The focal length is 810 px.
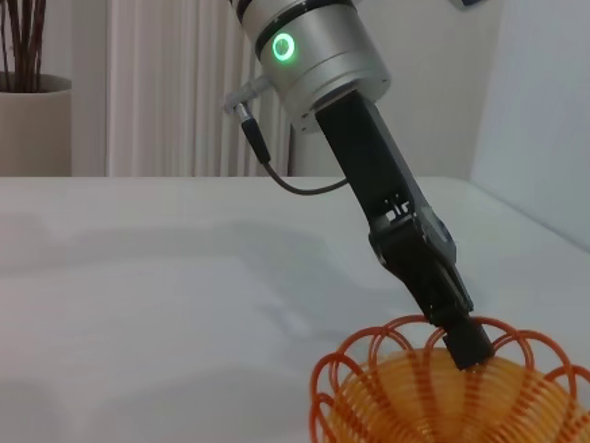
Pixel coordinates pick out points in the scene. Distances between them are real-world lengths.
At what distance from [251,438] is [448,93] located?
0.901 meters

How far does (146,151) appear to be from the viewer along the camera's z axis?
5.950ft

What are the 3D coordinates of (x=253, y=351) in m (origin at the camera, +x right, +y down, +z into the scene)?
(-0.024, 0.076, 0.476)

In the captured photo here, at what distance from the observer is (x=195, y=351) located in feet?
1.546

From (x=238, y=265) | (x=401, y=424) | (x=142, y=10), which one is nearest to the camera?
(x=401, y=424)

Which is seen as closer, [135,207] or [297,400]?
[297,400]

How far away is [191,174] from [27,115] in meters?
0.589

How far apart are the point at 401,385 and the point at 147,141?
1.476 meters

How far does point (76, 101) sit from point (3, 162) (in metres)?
0.484

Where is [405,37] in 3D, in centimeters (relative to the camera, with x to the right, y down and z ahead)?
(18.3, -30.5, 134.6)

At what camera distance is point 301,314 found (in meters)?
0.529

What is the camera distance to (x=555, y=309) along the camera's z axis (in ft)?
1.864

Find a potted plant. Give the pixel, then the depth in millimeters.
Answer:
[7, 122], 2188 millimeters

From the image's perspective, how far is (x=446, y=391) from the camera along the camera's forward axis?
15.96 inches

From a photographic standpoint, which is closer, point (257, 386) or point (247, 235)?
point (257, 386)

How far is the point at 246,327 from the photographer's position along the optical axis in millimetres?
506

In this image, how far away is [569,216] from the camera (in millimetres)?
714

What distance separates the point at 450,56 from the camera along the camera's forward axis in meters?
1.201
